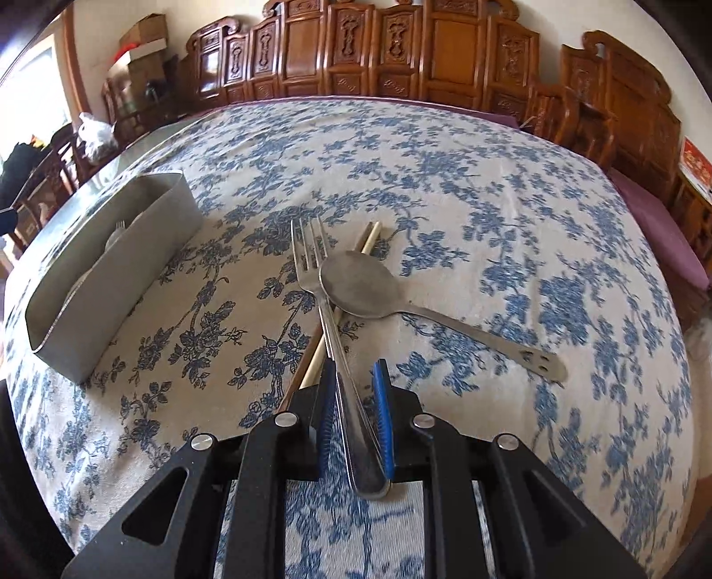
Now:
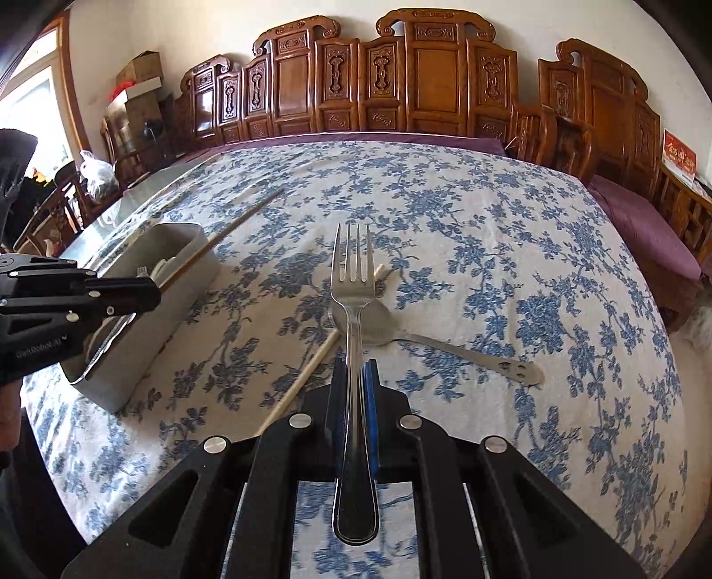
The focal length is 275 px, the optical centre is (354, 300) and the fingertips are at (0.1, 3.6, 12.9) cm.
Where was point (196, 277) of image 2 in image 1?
[174, 232]
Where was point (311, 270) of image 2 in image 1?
[303, 225]
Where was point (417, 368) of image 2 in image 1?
[423, 349]
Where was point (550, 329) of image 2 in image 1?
[575, 317]
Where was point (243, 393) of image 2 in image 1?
[210, 367]
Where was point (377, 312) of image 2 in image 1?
[379, 278]
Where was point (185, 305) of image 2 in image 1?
[161, 262]
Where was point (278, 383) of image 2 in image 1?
[252, 358]
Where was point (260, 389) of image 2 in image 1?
[231, 364]
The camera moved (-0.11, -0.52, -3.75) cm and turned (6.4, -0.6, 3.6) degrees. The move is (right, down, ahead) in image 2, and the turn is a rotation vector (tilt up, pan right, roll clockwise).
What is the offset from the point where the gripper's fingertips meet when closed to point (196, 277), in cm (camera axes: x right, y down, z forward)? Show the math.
In image 1: (174, 232)
Lens distortion: too large to triangulate
Depth ~ 23.9 cm
Right of the camera ~ -15.7 cm
Down from the camera ~ -2.3 cm
From the fingertips = (right, down, depth) - fingertips = (-15.7, -2.3, 23.9) - (0.1, 3.6, 12.9) = (-15.8, -5.9, 11.0) cm
Would the fingertips close on that exact spot? no
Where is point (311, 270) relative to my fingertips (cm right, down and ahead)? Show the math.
In image 1: (303, 225)
Lens distortion: too large to triangulate
Depth ~ 25.8 cm
Right of the camera = (x - centre x) * depth / focal length = (311 - 354) * 25.8 / 275 = -4.0 cm
Down from the camera = (y - centre y) * depth / focal length = (270 - 300) * 25.8 / 275 = -2.8 cm
From the fingertips = (right, down, depth) - fingertips = (-4.0, -2.8, 25.8) - (0.1, 3.6, 12.9) = (-4.1, -6.4, 12.9) cm
Would the fingertips close on that exact spot? no
